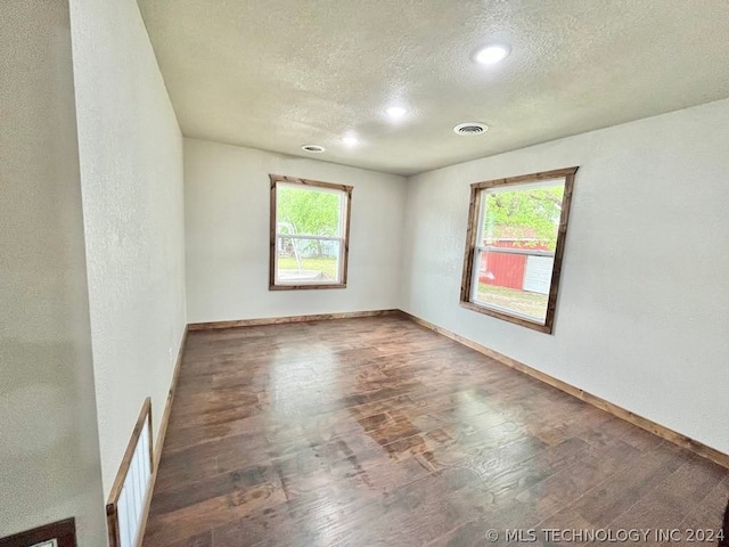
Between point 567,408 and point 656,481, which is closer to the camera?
point 656,481

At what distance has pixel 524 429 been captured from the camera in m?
2.29

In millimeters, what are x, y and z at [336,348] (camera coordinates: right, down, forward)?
(-343, 917, 3703)

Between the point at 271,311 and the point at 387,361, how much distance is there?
2.02 metres

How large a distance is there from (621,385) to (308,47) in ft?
11.2

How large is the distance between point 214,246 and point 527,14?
3882 millimetres

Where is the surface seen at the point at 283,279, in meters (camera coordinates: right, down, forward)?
(-1.23, 0.09, 4.56)

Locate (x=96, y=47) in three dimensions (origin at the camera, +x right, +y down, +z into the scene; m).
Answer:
(-0.81, -0.68, 0.91)

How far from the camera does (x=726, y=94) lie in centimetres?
196

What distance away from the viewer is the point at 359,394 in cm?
264

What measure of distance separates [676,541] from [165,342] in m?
3.13

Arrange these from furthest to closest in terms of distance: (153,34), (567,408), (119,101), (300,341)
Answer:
(300,341) → (567,408) → (153,34) → (119,101)

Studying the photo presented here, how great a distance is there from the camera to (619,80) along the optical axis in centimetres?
188

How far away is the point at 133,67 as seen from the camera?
138 cm

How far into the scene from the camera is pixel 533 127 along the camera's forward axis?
273 centimetres

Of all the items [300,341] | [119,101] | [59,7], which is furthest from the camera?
[300,341]

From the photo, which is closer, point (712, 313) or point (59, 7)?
point (59, 7)

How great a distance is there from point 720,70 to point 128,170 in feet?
10.3

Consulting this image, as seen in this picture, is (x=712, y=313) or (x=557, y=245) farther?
(x=557, y=245)

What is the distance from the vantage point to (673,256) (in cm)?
225

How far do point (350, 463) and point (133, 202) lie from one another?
6.00ft

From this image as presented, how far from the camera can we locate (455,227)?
4.30m

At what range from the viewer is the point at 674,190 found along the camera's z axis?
7.36ft
